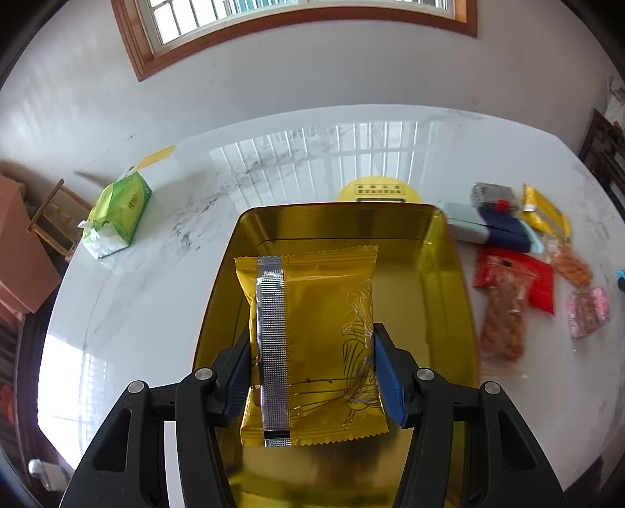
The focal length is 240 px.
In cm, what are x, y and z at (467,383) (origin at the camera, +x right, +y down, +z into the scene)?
(9.6, 7.4, 11.4)

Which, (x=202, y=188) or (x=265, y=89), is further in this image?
(x=265, y=89)

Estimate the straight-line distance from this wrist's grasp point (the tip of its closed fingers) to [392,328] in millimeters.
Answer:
82

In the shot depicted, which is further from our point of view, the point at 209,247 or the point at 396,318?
the point at 209,247

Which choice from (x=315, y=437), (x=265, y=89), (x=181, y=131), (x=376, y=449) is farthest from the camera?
(x=181, y=131)

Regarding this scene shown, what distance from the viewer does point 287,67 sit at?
0.73 m

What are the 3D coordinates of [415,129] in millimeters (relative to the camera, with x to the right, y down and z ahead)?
(181, -239, 350)

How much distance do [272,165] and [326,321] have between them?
28.7cm

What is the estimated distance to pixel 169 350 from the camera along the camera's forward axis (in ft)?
0.63

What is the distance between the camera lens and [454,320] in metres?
0.15

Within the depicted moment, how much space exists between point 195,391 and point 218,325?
101 mm

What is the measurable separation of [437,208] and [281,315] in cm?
15.3

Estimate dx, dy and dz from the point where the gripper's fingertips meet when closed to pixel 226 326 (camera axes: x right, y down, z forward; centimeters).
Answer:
(-6.7, 1.4, 4.3)

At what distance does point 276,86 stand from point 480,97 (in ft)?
3.35

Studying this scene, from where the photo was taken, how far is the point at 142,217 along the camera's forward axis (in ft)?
1.05

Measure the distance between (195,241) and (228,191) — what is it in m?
0.09

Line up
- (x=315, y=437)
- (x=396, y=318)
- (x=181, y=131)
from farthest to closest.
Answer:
(x=181, y=131), (x=396, y=318), (x=315, y=437)

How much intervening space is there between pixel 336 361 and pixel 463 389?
56 millimetres

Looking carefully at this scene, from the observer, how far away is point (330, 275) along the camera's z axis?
11.1 centimetres

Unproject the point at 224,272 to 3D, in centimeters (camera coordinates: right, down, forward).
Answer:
(-6.9, 0.6, 17.6)

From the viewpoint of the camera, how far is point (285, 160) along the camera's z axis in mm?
331

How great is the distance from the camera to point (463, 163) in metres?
0.29

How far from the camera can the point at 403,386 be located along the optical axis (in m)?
0.07

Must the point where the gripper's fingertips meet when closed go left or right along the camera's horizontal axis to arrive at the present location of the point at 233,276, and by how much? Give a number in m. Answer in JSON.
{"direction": "left", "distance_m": 0.065}

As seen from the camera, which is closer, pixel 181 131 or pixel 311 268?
pixel 311 268

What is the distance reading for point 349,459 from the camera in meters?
0.13

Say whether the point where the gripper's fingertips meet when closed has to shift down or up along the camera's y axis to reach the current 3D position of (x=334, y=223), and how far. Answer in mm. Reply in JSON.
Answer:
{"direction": "up", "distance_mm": 71}
